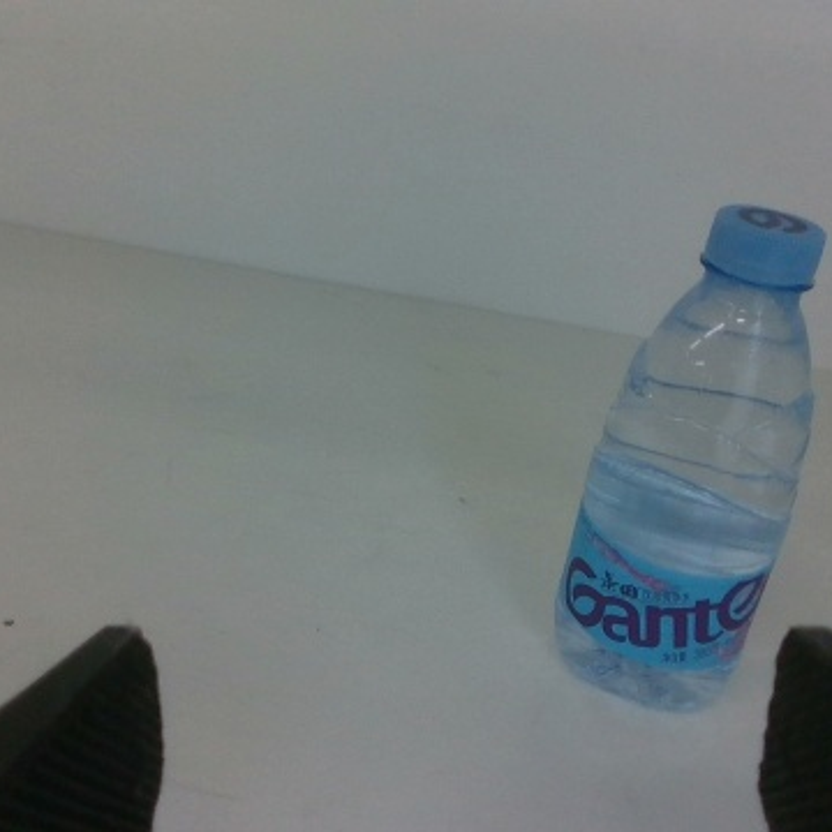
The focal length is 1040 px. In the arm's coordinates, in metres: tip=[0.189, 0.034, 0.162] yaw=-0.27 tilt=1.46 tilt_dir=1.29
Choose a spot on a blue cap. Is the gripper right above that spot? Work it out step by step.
Blue cap: pixel (768, 243)
Where the gripper would land: below the picture
Error right in the picture ≈ 0.089 m
Error up in the picture ≈ 0.188 m
Picture right, in the arm's axes = (cos(yaw), sin(yaw)) = (cos(-0.27), sin(-0.27)) = (0.964, -0.267)
Picture up, in the arm's axes = (-sin(yaw), cos(yaw)) = (0.267, 0.964)
Move = error right * picture right + error up * picture up = 0.089 * (0.964, -0.267) + 0.188 * (0.267, 0.964) = (0.136, 0.157) m
Goal = tip + move = (0.189, 0.034) + (0.136, 0.157) = (0.325, 0.191) m
Length of the move = sqrt(0.136^2 + 0.157^2) = 0.208 m
Lined up (within 0.02 m)? 0.208 >= 0.02, so no
